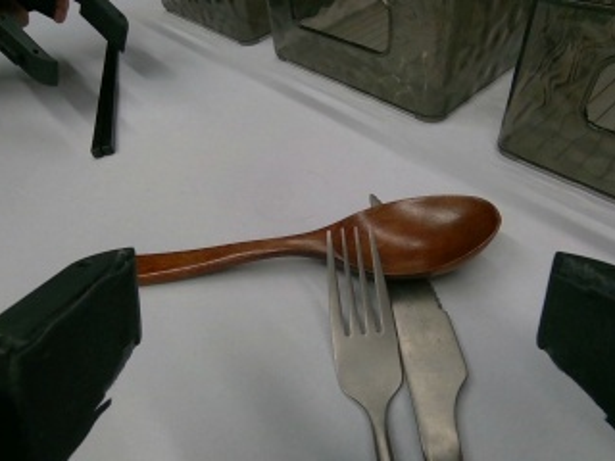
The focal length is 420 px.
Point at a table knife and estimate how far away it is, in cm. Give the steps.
Location: (427, 339)
Edge pixels: (407, 374), (463, 362)
Span in the image = √((463 − 407)² + (374 − 362)²) = 57 px
True span ≈ 2.0 cm
Depth = focal length × true span ÷ span in the image = 420 × 2.0 ÷ 57 = 14.7 cm
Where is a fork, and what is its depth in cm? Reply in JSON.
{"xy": [362, 323], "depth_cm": 16.2}
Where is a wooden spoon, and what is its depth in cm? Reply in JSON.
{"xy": [433, 231], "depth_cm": 16.2}
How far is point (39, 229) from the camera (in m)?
0.225
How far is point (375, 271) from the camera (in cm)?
16.2
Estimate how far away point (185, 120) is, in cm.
27.8
